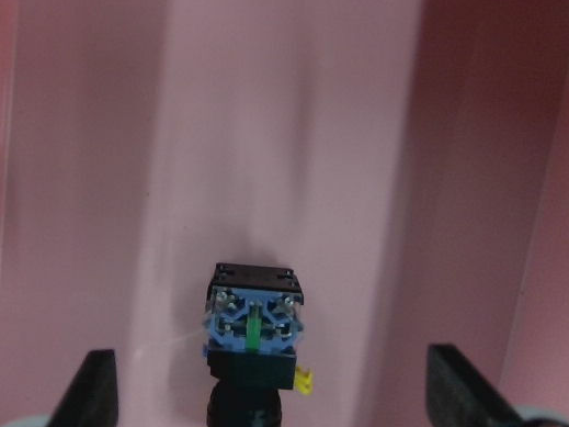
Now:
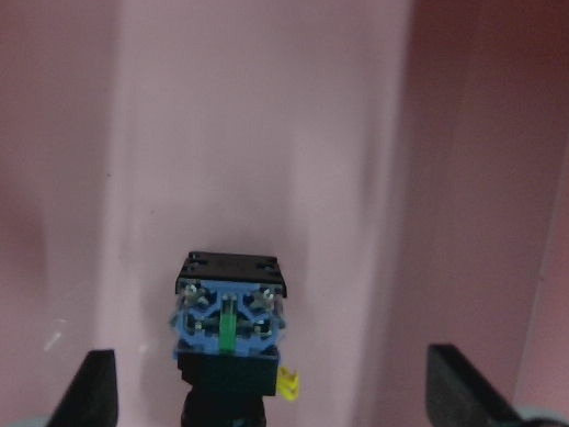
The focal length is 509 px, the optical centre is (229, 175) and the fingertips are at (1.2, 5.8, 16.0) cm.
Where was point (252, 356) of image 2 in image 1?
[274, 354]
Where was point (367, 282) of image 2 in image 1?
[371, 292]
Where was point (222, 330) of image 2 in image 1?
[248, 332]
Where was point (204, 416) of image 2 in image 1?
[229, 407]
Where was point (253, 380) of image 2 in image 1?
[274, 375]
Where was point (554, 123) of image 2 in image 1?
[535, 150]
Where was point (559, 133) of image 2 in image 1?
[540, 159]
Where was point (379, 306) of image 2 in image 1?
[381, 314]
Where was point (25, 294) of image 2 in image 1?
[69, 299]
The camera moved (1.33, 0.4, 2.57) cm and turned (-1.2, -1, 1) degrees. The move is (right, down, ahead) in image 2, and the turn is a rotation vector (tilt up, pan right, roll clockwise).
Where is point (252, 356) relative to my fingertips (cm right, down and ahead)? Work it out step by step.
In image 1: (274, 354)
Lens distortion: small
With the camera's turn undone = (274, 354) rotated by (1.2, 1, -1) degrees = (286, 342)
Shift in x = 286 - 252 = 34 px
Pixels from centre = 286 - 229 = 57 px
Depth = (focal length * move right - pixels from centre * move ahead) / shift = (509 * 1.33 - 57 * 2.57) / 34 = (676.97 - 146.49) / 34 = 530.48 / 34 = 15.6 cm
Right of the camera = (x - centre x) * depth / focal length = (252 - 229) * 15.6 / 509 = 0.7 cm
Down from the camera = (y - centre y) * depth / focal length = (356 - 175) * 15.6 / 509 = 5.5 cm
Offset = (right, down, depth) - fingertips = (0.7, 5.5, 15.6) - (1.2, 5.8, 16.0) = (-0.5, -0.3, -0.4) cm
Between the fingers? yes
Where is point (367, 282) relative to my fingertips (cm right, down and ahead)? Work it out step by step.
In image 1: (371, 292)
Lens distortion: small
With the camera's turn undone = (371, 292) rotated by (1.2, 1, -1) degrees = (382, 279)
Shift in x = 382 - 367 = 15 px
Pixels from centre = 382 - 229 = 153 px
Depth = (focal length * move right - pixels from centre * move ahead) / shift = (509 * 1.33 - 153 * 2.57) / 15 = (676.97 - 393.21) / 15 = 283.76 / 15 = 18.9 cm
Right of the camera = (x - centre x) * depth / focal length = (367 - 229) * 18.9 / 509 = 5.1 cm
Down from the camera = (y - centre y) * depth / focal length = (282 - 175) * 18.9 / 509 = 4.0 cm
Offset = (right, down, depth) - fingertips = (5.1, 4.0, 18.9) - (1.2, 5.8, 16.0) = (3.9, -1.8, 2.9) cm
Between the fingers? no
